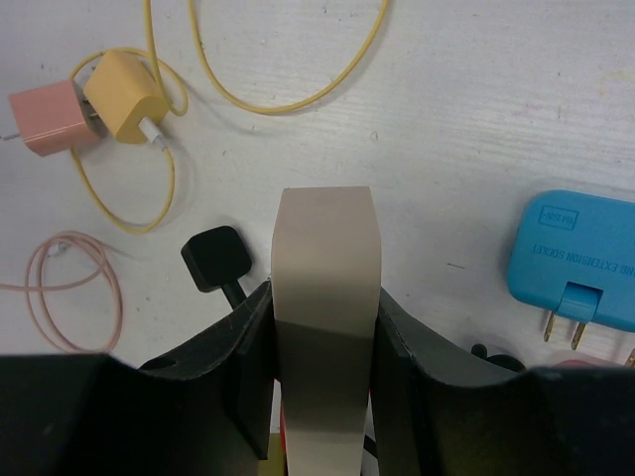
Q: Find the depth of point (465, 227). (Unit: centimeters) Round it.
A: 20 cm
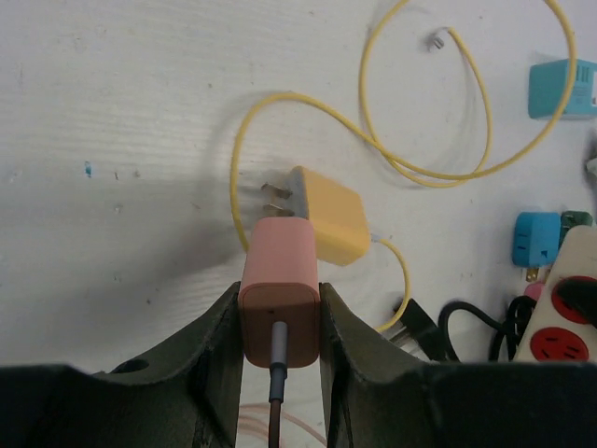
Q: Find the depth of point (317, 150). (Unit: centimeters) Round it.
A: 21 cm
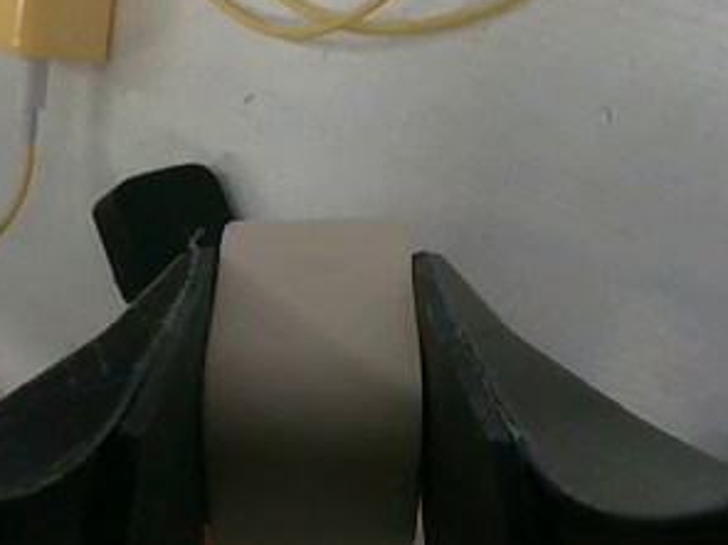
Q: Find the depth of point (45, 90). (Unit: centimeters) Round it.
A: 30 cm
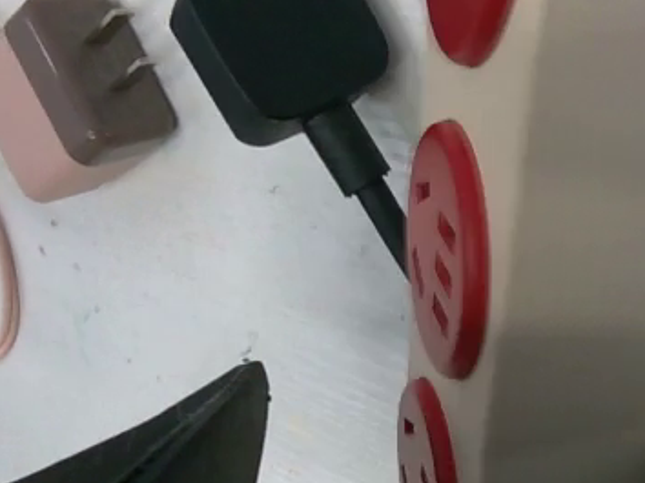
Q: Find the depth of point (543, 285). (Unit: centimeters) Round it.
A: 8 cm
